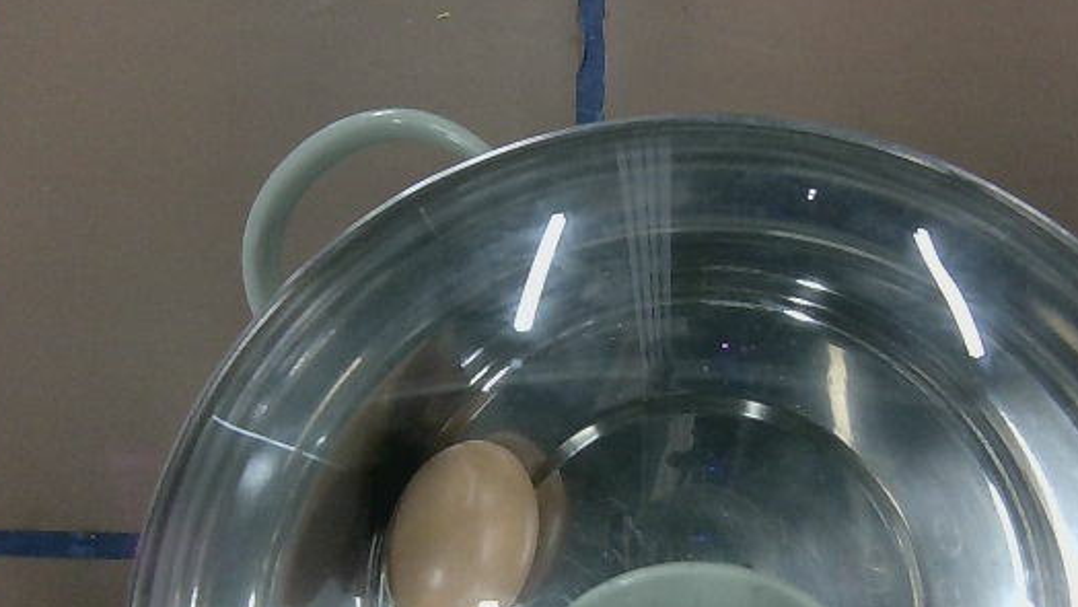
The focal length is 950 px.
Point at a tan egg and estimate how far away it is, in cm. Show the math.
Location: (463, 529)
Edges: (393, 518), (530, 568)
Size in pixels = sqrt((530 - 393)^2 + (568 - 518)^2) = 146 px
Real size ≈ 4.1 cm
Distance from the camera = focal length * real size / size in pixels = 950 * 4.1 / 146 = 26.7 cm
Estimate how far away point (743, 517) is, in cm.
28.5
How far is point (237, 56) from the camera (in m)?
0.351
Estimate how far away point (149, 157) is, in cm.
35.4
